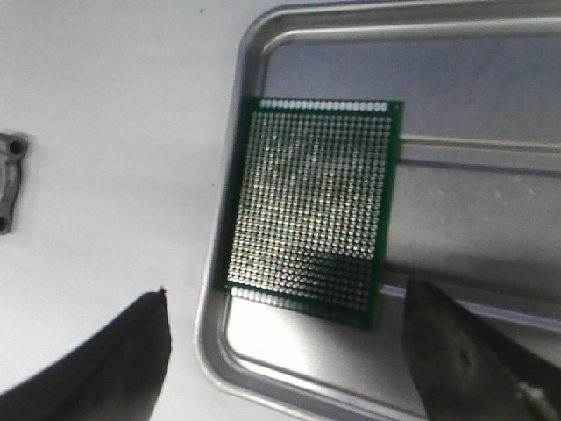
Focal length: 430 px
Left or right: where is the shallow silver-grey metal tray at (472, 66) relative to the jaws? right
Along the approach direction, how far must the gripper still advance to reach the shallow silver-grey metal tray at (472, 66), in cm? 5.6
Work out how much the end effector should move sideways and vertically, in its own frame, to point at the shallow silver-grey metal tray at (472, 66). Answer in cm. right by 6.2, up by 6.2
